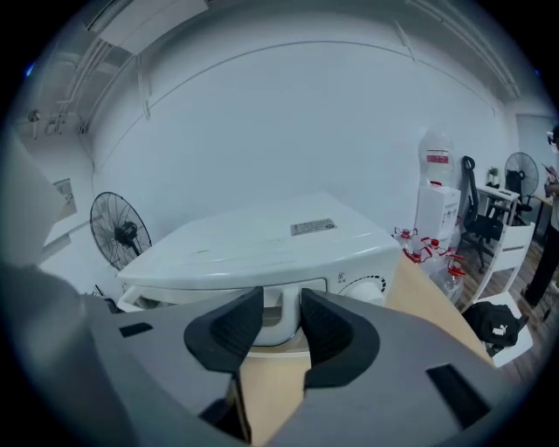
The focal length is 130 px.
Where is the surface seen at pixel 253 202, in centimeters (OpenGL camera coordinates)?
(-19.5, 14.9, -92.1)

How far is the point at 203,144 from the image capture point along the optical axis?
77.7 cm

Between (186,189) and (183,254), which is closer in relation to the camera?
(183,254)

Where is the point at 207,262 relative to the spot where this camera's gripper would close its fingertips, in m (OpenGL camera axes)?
(-0.070, 0.013, -0.019)

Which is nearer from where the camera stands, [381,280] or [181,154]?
[381,280]

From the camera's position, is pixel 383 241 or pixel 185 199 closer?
pixel 383 241

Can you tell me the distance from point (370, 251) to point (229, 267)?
0.422ft

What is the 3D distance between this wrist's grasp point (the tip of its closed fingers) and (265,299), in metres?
0.019

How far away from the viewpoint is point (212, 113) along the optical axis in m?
0.693

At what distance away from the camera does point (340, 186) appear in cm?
88.6

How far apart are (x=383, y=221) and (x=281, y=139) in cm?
105.1

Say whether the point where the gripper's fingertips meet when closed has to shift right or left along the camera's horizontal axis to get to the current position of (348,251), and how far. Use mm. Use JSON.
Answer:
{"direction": "right", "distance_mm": 62}

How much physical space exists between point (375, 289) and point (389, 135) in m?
1.221

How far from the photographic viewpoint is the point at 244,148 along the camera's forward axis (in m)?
0.798

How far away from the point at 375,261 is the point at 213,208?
1.037 meters

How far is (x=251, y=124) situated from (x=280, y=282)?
96.6cm

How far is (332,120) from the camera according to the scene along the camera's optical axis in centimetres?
74.3

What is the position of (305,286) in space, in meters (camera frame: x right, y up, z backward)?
(0.020, -0.053, -0.104)

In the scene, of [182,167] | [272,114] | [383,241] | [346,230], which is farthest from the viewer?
[182,167]

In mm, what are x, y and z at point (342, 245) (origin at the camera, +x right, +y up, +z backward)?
(58, -21, -117)

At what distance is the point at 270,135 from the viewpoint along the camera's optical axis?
77.3 centimetres

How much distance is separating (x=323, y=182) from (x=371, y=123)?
600 mm

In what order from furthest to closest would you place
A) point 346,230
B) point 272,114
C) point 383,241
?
1. point 272,114
2. point 346,230
3. point 383,241

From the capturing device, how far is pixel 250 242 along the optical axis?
0.142 meters

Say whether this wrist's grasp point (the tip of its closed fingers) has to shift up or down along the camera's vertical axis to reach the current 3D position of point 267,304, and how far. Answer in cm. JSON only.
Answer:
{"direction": "down", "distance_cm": 2.2}

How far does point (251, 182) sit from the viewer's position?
34.51 inches

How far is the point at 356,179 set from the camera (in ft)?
2.853
